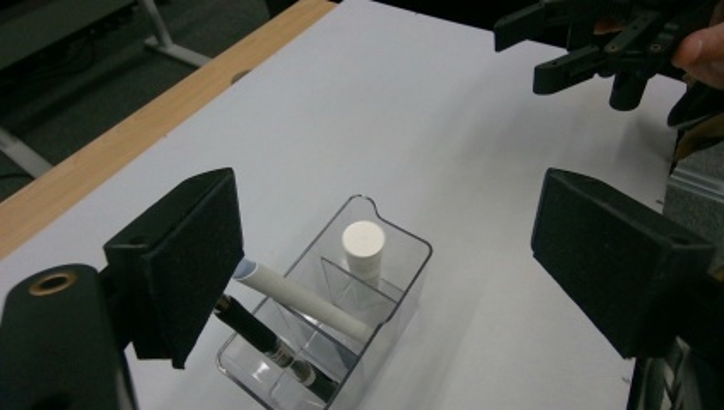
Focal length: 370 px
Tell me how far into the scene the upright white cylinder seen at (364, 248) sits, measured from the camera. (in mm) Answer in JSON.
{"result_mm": 228}
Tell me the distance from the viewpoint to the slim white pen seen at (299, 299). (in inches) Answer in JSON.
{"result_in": 8.0}
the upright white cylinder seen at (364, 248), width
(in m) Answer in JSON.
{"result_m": 0.022}
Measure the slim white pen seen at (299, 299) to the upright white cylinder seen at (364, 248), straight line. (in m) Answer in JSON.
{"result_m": 0.050}
